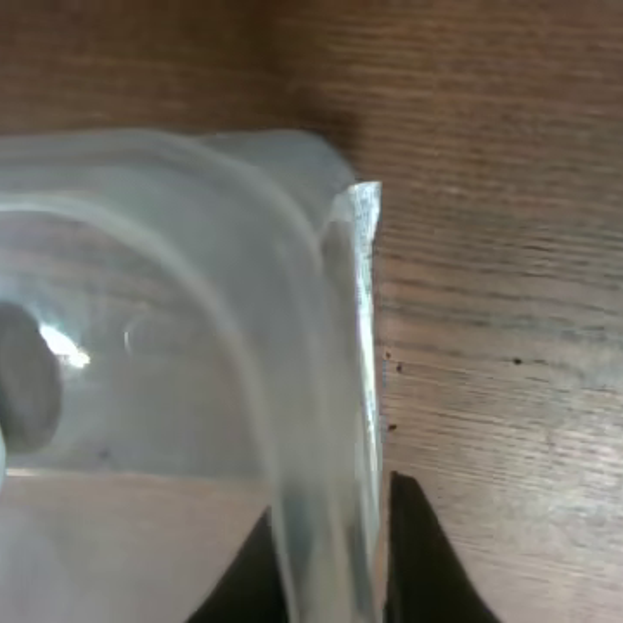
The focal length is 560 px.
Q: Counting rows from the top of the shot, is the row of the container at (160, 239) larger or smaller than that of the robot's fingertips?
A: smaller
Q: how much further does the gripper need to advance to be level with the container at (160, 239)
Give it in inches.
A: 3.1 in
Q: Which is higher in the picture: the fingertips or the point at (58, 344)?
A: the point at (58, 344)
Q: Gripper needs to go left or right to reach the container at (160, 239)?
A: left
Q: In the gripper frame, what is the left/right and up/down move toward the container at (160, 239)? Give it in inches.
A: left 1.8 in / up 0.9 in
